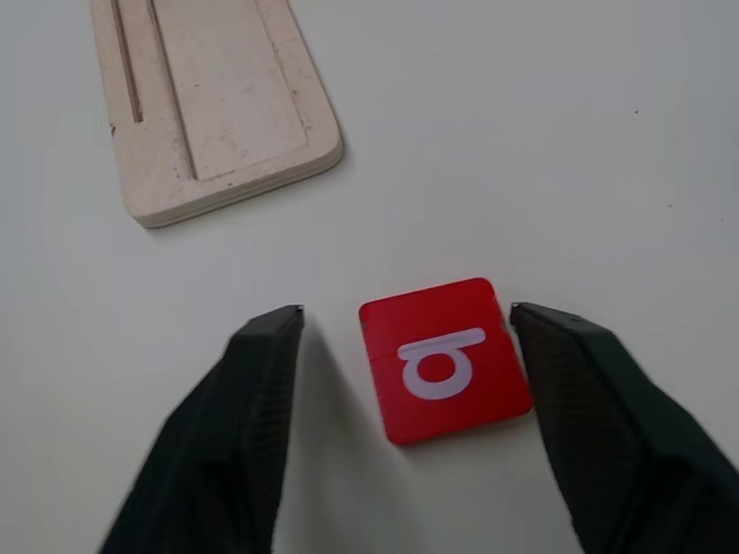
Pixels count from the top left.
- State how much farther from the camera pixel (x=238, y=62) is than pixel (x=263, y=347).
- About 6.5 cm
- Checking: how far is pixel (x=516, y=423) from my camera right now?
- About 10.3 cm
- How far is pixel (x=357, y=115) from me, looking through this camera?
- About 13.8 cm
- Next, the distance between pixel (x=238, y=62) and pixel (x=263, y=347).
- About 10.4 cm
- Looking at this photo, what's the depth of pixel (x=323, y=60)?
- About 14.5 cm
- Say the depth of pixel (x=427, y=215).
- About 12.5 cm
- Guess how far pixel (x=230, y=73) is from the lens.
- About 13.8 cm
